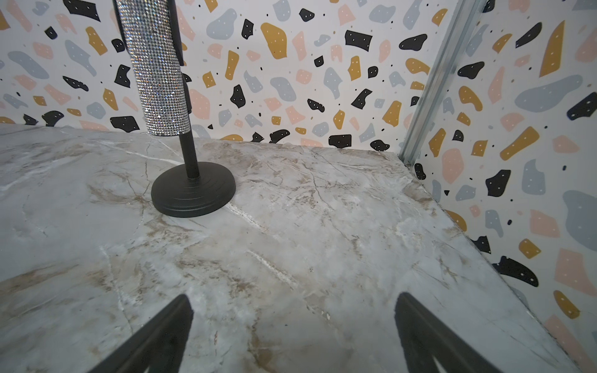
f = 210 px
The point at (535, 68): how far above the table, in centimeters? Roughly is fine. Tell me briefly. Relative to the table, the height of the point at (535, 68) is 19 centimeters.
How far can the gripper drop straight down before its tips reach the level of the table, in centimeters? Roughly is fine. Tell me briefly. The tool tip's height over the table is 11 centimeters.
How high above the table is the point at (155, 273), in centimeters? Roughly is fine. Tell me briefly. Measured up from the table, the point at (155, 273) is at 0 centimeters.
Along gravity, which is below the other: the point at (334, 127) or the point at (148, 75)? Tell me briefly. Of the point at (334, 127) and the point at (148, 75), the point at (334, 127) is lower.
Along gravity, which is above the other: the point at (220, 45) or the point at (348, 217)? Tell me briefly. Of the point at (220, 45) and the point at (348, 217), the point at (220, 45) is higher.
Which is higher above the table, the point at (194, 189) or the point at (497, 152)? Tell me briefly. Of the point at (194, 189) and the point at (497, 152), the point at (497, 152) is higher.
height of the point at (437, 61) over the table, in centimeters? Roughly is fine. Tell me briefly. The point at (437, 61) is 18 centimeters above the table.
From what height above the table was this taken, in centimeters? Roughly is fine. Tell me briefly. The lens's height over the table is 20 centimeters.
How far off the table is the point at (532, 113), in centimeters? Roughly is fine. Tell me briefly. Measured up from the table, the point at (532, 113) is at 14 centimeters.
